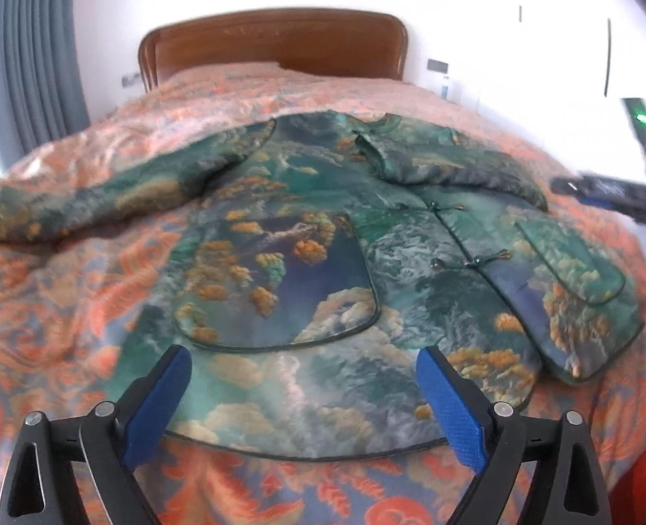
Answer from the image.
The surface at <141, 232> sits 27.7 cm from the camera.
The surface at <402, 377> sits 14.5 cm from the camera.
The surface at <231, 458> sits 13.4 cm from the camera.
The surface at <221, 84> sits 115.1 cm from the camera.
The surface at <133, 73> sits 138.2 cm from the camera.
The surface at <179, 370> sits 9.1 cm from the camera.
